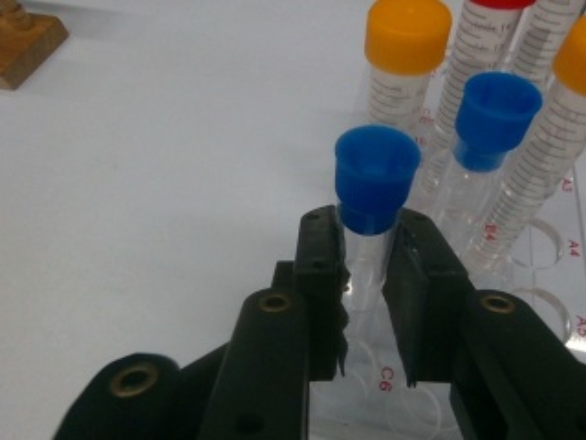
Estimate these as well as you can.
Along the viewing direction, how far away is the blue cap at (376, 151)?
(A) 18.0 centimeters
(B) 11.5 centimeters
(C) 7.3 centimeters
C

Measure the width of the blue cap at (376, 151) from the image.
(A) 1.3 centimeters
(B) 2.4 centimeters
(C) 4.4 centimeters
A

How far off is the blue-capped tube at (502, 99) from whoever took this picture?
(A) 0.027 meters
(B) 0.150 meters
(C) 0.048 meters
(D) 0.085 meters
D

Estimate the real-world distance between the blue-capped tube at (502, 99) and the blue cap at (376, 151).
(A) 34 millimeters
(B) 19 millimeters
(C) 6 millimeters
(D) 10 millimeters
A

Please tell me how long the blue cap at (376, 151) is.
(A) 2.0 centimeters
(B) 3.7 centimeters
A

